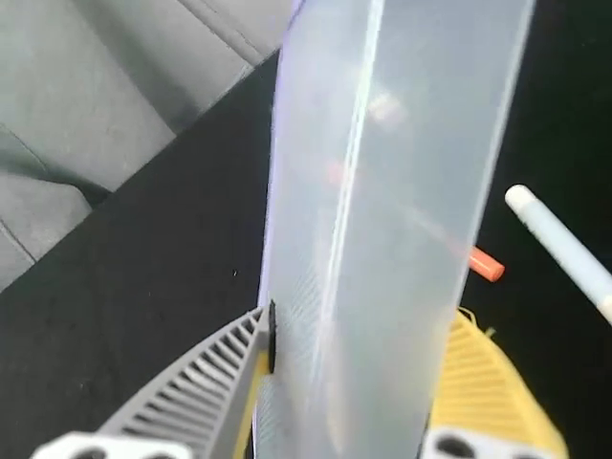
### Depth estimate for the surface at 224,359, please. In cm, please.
10.4 cm.

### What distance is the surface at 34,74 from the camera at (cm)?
51.0 cm.

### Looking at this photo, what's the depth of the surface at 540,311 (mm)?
195 mm.

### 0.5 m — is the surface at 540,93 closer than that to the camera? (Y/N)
Y.

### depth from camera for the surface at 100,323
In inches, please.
13.8 in.

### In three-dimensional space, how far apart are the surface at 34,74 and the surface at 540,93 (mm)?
524 mm.

